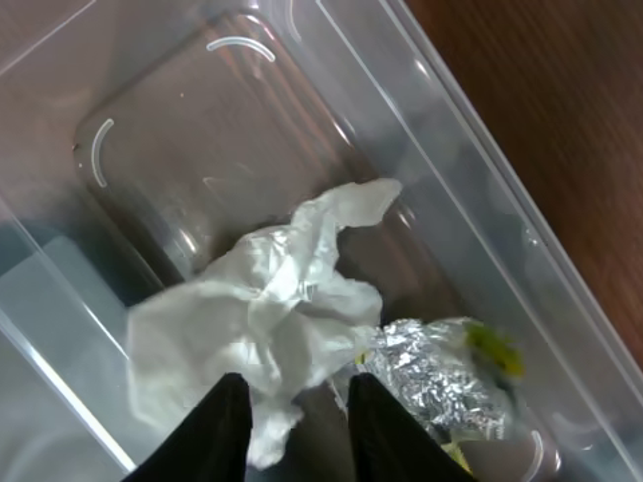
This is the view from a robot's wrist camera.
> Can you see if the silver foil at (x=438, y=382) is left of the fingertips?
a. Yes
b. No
b
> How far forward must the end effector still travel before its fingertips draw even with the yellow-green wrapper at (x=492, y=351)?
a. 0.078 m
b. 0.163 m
a
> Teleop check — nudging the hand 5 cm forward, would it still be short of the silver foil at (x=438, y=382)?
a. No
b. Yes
b
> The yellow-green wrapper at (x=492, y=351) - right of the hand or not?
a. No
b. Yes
b
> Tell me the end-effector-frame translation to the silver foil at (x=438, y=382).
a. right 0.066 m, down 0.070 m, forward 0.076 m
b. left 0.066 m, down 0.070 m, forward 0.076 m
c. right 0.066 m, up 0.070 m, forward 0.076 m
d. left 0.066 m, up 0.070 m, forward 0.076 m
a
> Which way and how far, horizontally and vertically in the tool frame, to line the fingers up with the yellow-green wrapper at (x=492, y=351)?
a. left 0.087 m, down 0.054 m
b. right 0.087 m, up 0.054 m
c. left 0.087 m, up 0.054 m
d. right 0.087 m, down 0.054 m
d
